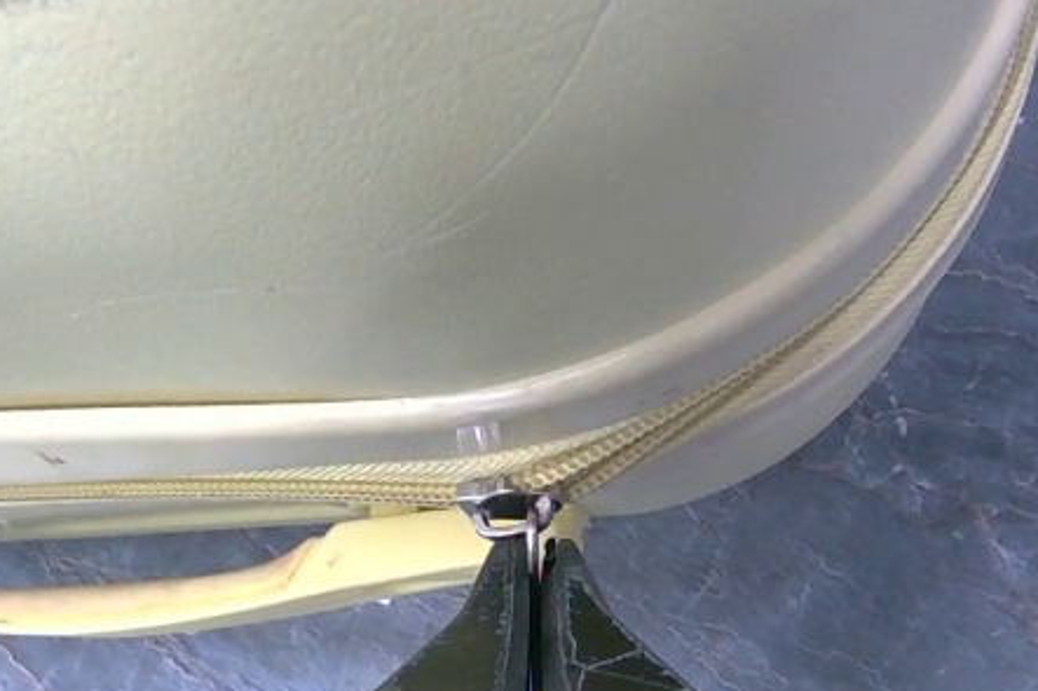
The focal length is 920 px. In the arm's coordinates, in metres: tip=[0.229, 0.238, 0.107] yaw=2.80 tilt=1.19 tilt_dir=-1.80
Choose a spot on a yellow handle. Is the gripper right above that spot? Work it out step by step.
Yellow handle: pixel (205, 603)
Spot straight below the gripper: (539, 551)
Offset right in the picture ≈ -0.072 m
Offset up in the picture ≈ -0.004 m
Picture right, in the arm's axes = (cos(yaw), sin(yaw)) = (cos(2.80), sin(2.80)) = (-0.942, 0.335)
Picture up, in the arm's axes = (-sin(yaw), cos(yaw)) = (-0.335, -0.942)
Move = offset right * picture right + offset up * picture up = -0.072 * (-0.942, 0.335) + (-0.004) * (-0.335, -0.942) = (0.069, -0.020) m
Goal = tip + move = (0.229, 0.238) + (0.069, -0.020) = (0.298, 0.218) m
Distance to move = sqrt(0.069^2 + (-0.020)^2) = 0.072 m
Lined up (within 0.02 m)? 0.072 >= 0.02, so no
